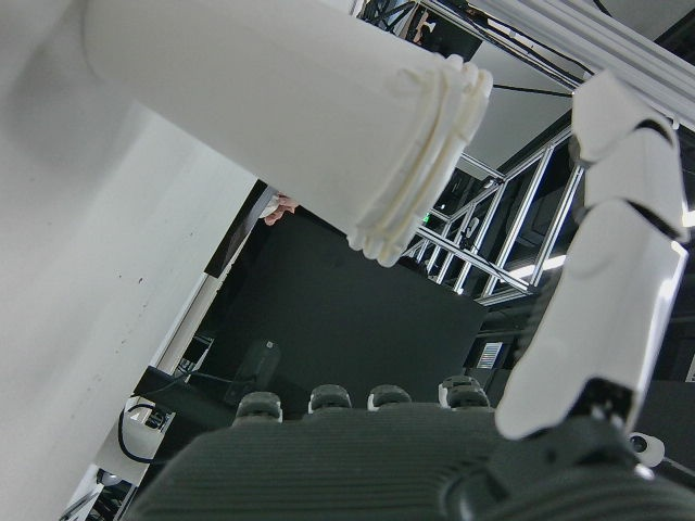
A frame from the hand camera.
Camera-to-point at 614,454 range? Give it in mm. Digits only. 69
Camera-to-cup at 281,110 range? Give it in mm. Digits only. 147
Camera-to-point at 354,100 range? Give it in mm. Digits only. 141
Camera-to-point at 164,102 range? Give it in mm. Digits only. 163
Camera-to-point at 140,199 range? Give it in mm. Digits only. 258
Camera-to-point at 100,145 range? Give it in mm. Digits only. 194
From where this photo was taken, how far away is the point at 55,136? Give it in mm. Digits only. 165
